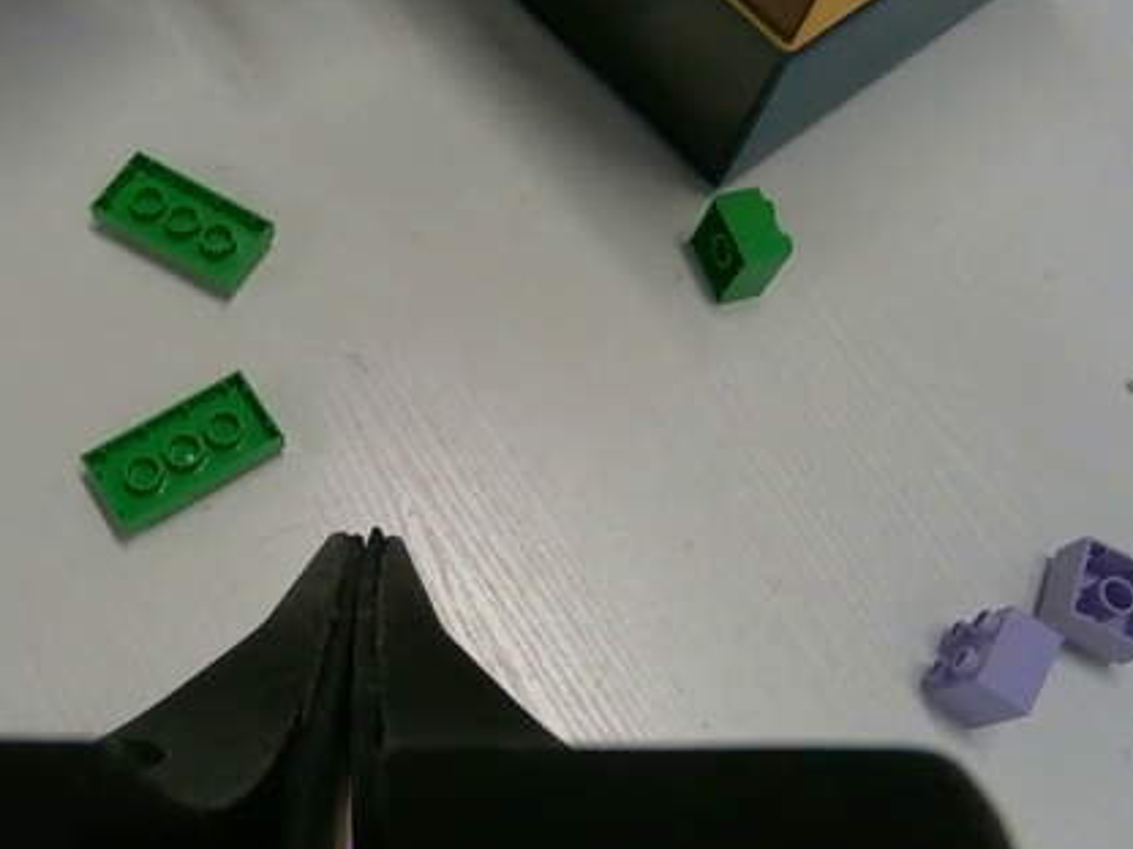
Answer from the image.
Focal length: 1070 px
Cutting away the image from the bottom up, is the green lego at pixel (221, 434) gone before the lavender lego at pixel (995, 659)?
Answer: no
Horizontally speaking, is the green lego at pixel (221, 434) between the lavender lego at pixel (995, 659) and the right edge of the image?
Answer: no
Which way, left or right, should the lavender lego at pixel (995, 659) be pushed, as seen from the camera, to bring it to the middle of the picture?
Answer: left
After mirroring the image top-to-bottom, which would appear higher, the lavender lego at pixel (995, 659) or the green lego at pixel (221, 434)?
Answer: the lavender lego
